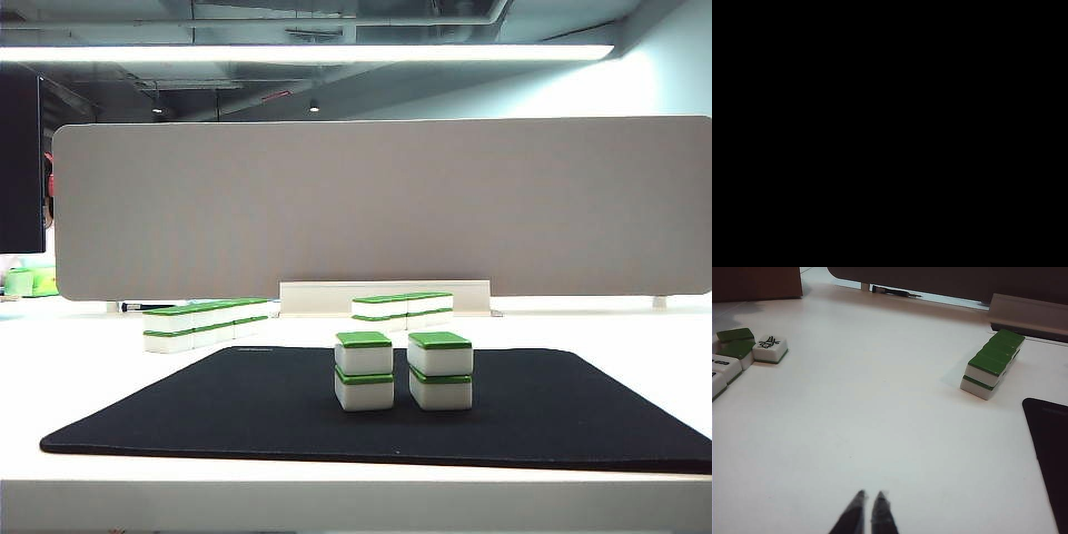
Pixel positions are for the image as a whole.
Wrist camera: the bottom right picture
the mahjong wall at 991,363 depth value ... 34.4 centimeters.
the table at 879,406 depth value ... 31.5 centimeters.
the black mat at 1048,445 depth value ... 29.2 centimeters.
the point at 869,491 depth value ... 22.4 centimeters.
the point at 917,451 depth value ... 26.6 centimeters.
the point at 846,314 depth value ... 53.7 centimeters.
